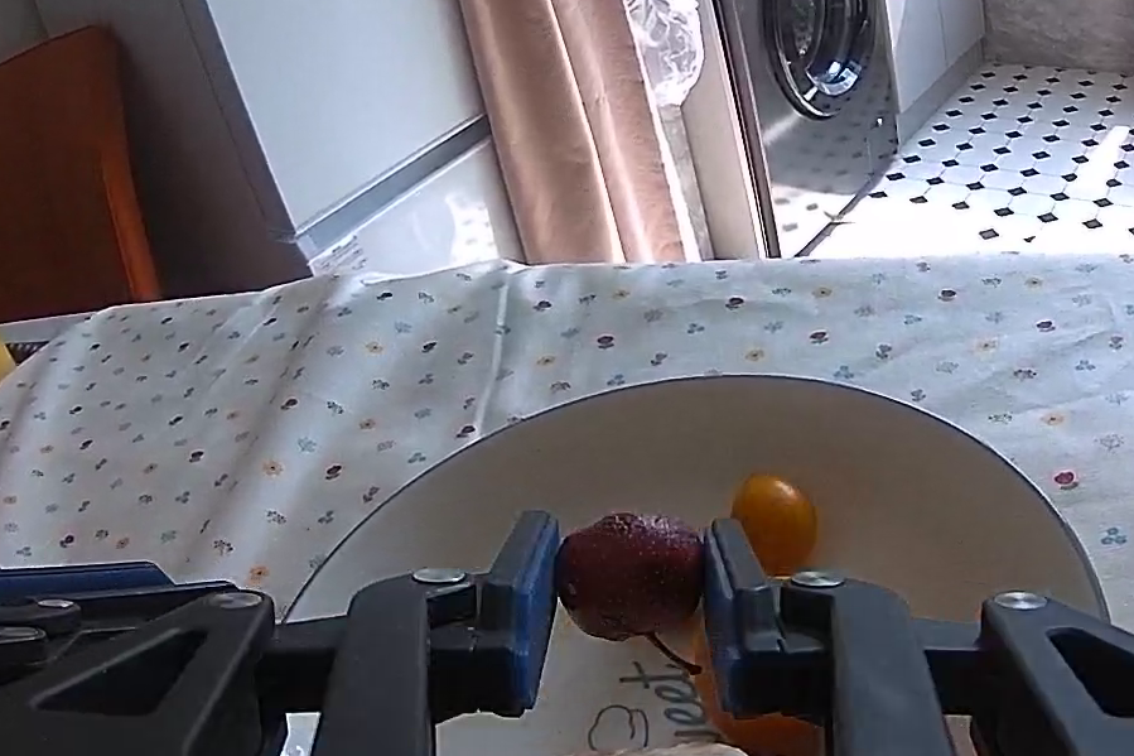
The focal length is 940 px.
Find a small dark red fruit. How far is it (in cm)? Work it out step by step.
Position in the image: (626, 572)
Edge pixels: (629, 514), (629, 637)
Span in pixels = 637 - 514 = 123 px
Physical span ≈ 1.7 cm
Depth = focal length · physical span / span in pixels = 940 · 1.7 / 123 = 13.0 cm
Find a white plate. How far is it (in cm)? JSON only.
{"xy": [927, 515], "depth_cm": 23.5}
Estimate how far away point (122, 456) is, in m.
0.397
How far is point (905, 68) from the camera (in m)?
2.129
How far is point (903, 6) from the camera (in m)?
2.071
